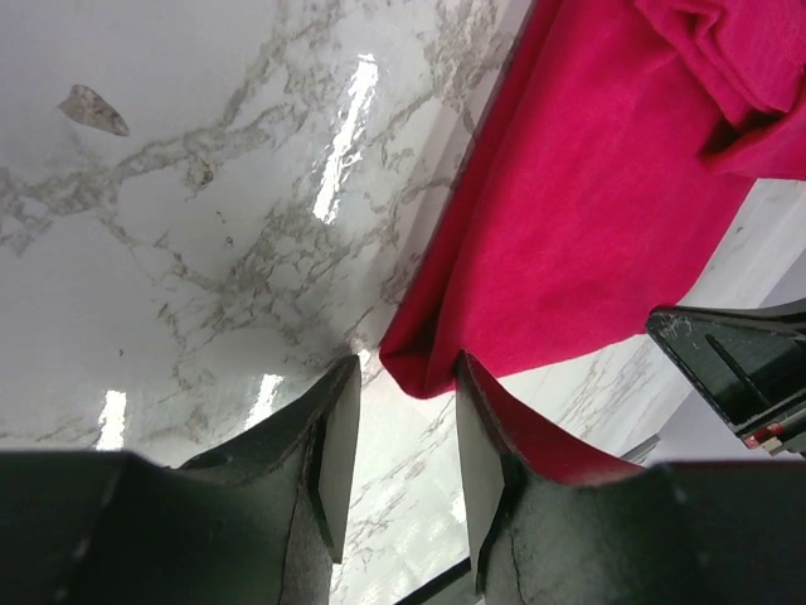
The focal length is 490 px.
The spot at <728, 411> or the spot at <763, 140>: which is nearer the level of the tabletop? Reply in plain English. The one that's lower is the spot at <763, 140>.
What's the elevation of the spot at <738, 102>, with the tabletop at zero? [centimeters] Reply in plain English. Relative to the tabletop, the height of the spot at <738, 102> is 2.2 cm.
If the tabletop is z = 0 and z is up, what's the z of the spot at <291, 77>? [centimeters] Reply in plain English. Measured up from the tabletop, the spot at <291, 77> is at 0.0 cm.
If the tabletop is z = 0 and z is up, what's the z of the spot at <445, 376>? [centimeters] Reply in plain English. Relative to the tabletop, the height of the spot at <445, 376> is 1.6 cm.
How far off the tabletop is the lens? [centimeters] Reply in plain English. The lens's height over the tabletop is 8.8 cm.
